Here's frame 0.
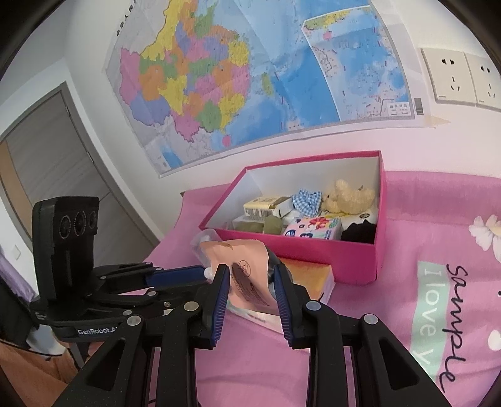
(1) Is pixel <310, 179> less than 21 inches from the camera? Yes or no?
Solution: yes
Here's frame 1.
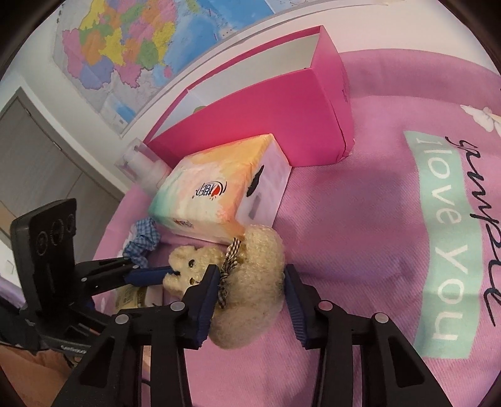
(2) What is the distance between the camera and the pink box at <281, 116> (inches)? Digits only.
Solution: 5.1
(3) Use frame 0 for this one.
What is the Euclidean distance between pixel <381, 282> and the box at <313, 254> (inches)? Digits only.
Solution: 4.2
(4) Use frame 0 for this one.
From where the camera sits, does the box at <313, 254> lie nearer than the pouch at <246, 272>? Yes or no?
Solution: no
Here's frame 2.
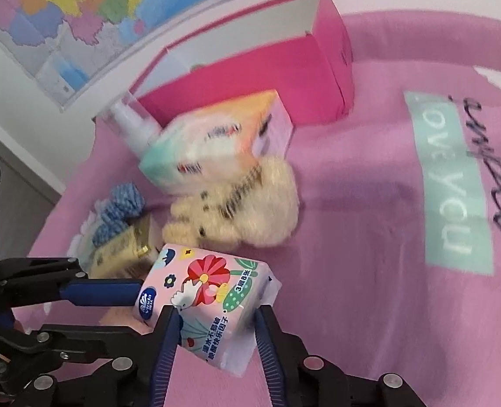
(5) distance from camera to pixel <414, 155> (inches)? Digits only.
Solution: 7.0
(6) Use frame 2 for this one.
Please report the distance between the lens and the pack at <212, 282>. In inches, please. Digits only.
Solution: 4.7
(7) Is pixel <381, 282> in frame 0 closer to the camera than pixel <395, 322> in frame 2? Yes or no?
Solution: no
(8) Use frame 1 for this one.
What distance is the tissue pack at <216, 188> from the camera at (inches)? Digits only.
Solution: 5.2
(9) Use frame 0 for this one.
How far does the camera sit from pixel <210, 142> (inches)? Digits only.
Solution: 18.9
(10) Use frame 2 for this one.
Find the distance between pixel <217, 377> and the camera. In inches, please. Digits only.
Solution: 5.5
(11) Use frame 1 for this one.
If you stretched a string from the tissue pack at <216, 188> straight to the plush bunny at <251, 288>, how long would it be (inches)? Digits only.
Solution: 2.8
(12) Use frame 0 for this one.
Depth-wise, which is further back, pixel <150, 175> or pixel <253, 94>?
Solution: pixel <150, 175>
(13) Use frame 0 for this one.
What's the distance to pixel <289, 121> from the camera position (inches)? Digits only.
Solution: 12.8
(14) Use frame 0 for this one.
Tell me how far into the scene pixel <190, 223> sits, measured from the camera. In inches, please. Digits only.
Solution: 23.2
